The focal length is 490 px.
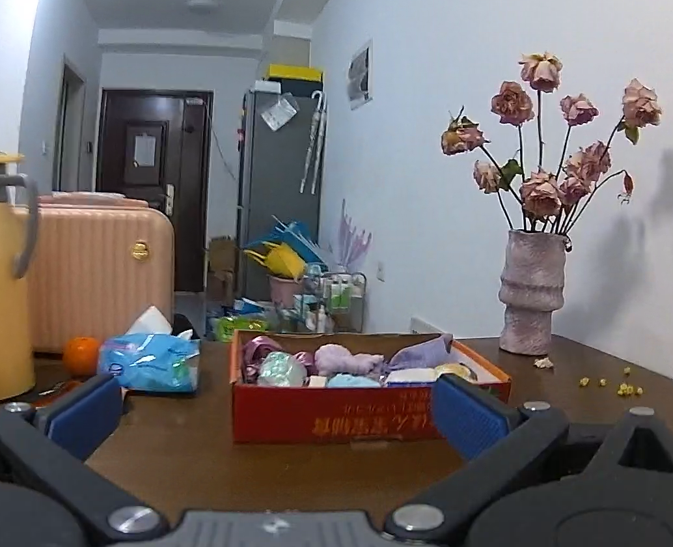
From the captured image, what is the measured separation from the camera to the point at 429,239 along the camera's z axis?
5.946 ft

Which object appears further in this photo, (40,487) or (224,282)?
(224,282)

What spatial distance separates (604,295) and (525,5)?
0.821 m

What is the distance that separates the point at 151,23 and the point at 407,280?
3713mm

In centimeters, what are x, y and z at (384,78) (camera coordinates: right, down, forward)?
(24.8, -93.7, 222.1)

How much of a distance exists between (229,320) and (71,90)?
2.534 meters

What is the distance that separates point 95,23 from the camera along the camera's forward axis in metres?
3.776

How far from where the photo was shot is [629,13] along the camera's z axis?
801 millimetres

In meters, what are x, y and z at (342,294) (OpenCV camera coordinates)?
(0.027, 0.100, 2.316)

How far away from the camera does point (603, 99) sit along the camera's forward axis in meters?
0.931

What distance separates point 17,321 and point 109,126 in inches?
182.39

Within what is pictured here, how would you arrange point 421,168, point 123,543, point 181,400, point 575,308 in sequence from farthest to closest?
point 421,168 > point 575,308 > point 181,400 > point 123,543

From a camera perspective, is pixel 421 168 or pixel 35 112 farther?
pixel 35 112

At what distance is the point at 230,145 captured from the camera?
4772mm

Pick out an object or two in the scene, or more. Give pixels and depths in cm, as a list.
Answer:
- brown wooden desk (177, 449): 46.3 cm
- small orange fruit (82, 353): 60.0 cm
- blue plastic tissue pack (151, 361): 59.0 cm

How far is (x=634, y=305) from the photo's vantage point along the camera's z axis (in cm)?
87.3

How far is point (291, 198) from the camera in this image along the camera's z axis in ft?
10.895

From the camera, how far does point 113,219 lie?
2.171 ft
